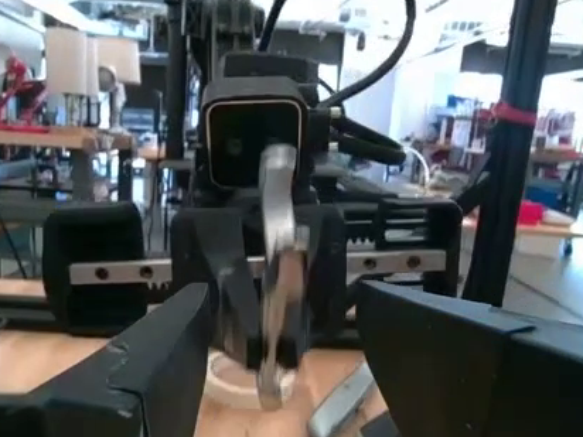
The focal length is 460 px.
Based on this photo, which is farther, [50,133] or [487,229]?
[50,133]

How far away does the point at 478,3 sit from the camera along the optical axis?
14.585 ft

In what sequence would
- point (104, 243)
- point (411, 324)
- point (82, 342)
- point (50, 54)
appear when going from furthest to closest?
point (50, 54)
point (82, 342)
point (104, 243)
point (411, 324)

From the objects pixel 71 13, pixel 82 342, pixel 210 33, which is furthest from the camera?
pixel 71 13

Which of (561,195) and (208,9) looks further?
(561,195)

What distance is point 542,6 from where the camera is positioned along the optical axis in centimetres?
51.2

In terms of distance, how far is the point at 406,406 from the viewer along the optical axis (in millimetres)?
84

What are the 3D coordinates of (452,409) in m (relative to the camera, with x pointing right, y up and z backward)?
(0.024, -0.029, -0.071)

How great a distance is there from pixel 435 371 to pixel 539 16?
0.554 metres

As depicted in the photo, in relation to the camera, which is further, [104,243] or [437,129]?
[437,129]

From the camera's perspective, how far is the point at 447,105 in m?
4.634

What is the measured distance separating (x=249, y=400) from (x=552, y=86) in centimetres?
504.2

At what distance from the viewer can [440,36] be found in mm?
4536

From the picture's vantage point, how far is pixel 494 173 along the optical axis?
21.57 inches

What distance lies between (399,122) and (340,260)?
15.403 feet

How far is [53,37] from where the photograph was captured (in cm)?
168.1

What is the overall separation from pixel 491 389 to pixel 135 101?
4.052 meters

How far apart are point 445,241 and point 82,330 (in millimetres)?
175

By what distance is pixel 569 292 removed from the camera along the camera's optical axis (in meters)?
3.129

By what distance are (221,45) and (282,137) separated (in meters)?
0.265

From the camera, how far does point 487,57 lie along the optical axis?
4553 mm

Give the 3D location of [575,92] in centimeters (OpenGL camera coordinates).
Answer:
(264.3, 118.1, -457.6)

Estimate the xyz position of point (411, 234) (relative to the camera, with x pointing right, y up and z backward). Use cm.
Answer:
(5.8, -0.8, -23.2)
